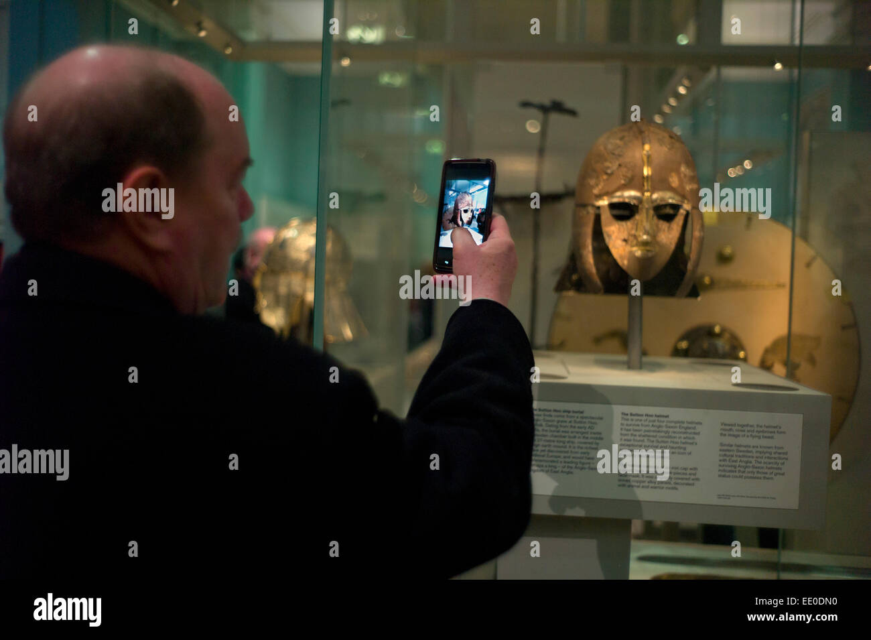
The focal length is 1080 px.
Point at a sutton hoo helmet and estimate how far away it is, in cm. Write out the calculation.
Pixel: (638, 202)
Edge pixels: (632, 277), (643, 120)
Size in the image = sqrt((643 - 632)^2 + (277 - 120)^2) = 157 px
Actual size ≈ 25.0 cm
Distance from the camera = focal length * actual size / size in the image = 1080 * 25.0 / 157 = 172.0 cm
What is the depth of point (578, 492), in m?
1.565
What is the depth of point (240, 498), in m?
1.001
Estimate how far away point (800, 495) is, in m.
1.523
